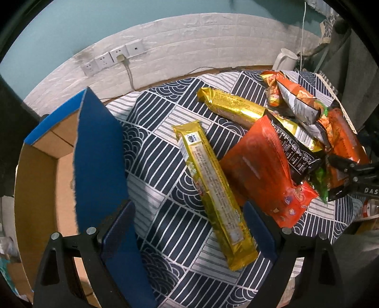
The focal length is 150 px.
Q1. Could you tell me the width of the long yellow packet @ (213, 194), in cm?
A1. 3.9

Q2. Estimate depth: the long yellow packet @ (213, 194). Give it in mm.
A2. 167

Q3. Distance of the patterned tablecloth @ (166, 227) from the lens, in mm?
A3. 173

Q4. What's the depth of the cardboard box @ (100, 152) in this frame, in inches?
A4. 5.9

